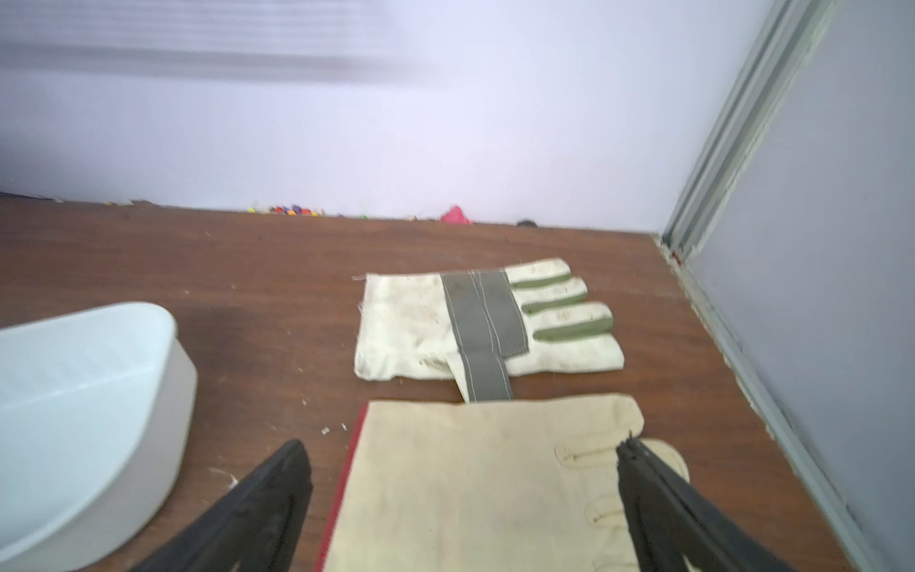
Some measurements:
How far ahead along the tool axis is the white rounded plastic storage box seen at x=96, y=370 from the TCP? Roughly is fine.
14 centimetres.

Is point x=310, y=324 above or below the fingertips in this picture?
Above.

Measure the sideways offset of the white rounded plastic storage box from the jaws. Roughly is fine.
31 centimetres left.

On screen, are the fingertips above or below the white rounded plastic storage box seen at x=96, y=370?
Below.

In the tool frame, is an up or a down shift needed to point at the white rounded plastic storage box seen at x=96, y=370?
Down.

